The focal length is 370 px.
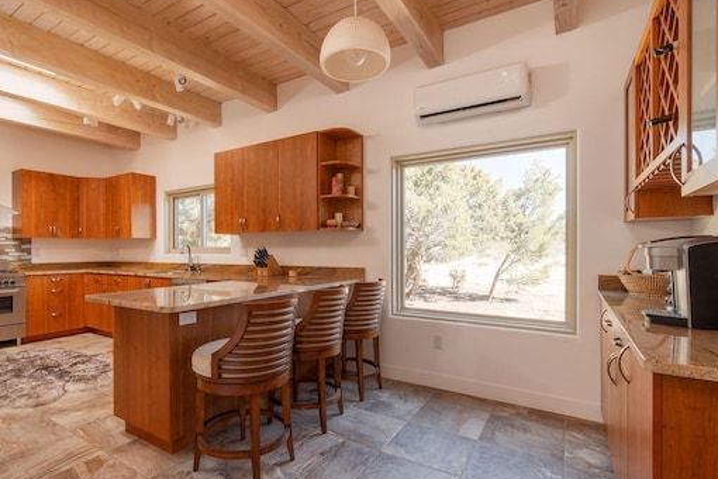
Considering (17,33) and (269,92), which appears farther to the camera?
(269,92)

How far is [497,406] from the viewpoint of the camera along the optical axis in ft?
9.37

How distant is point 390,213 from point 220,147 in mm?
2591

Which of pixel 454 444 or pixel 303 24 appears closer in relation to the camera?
pixel 454 444

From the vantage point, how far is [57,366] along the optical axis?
11.7 feet

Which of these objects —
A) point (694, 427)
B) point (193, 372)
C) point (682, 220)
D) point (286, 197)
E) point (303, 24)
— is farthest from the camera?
point (286, 197)

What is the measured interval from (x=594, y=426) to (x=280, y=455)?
2.13 metres

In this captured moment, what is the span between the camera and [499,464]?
6.85 feet

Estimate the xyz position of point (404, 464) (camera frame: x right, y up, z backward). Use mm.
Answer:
(255, -1290, -2066)

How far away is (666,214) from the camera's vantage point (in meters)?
2.21

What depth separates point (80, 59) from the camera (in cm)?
329

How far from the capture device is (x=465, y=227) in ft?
11.0

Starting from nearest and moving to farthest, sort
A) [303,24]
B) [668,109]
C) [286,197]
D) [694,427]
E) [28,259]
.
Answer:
[694,427]
[668,109]
[303,24]
[286,197]
[28,259]

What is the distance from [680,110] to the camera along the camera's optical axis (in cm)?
135

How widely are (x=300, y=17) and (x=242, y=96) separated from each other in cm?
113

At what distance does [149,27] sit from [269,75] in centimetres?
132

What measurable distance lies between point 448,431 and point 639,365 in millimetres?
1537

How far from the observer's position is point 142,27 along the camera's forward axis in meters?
2.88

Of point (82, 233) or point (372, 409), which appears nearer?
point (372, 409)

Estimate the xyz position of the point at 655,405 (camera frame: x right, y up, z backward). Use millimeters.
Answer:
(805, -455, -1036)

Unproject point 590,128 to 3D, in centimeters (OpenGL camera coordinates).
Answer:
(163, 77, -277)

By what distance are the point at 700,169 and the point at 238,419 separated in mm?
2665

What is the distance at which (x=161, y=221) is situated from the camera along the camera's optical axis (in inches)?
212
